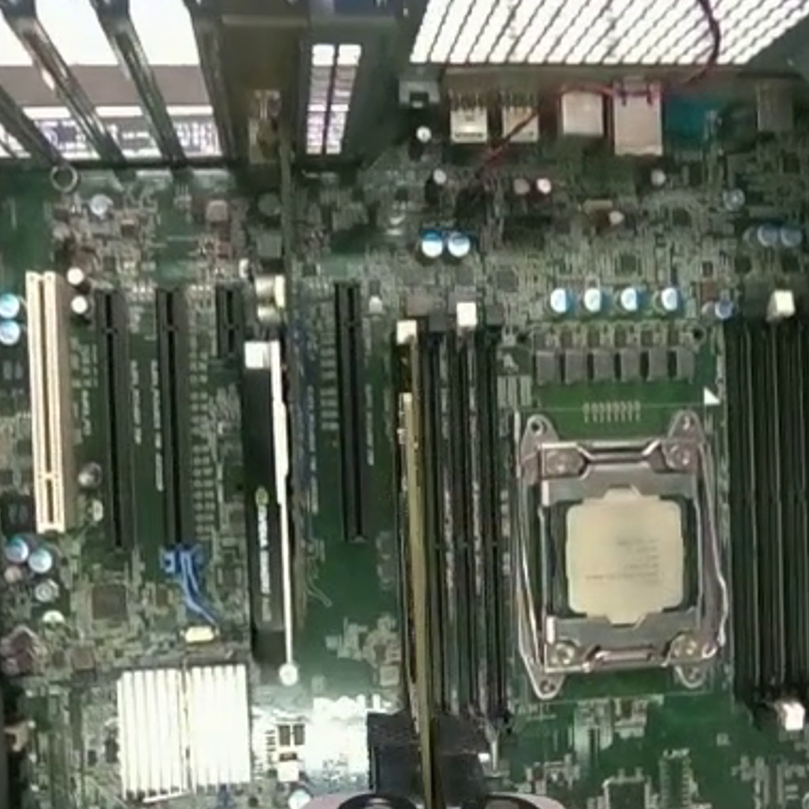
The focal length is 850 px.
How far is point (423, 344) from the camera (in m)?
0.298
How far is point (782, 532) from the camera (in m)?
0.314
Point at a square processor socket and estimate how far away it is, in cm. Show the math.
Pixel: (617, 577)
Opposite edges: (610, 442), (625, 670)
Span in pixels = √((625 − 610)² + (670 − 442)²) = 228 px
Actual span ≈ 8.3 cm
Distance from the camera = focal length × actual span / span in pixels = 850 × 8.3 / 228 = 30.9 cm
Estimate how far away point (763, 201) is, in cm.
31.4
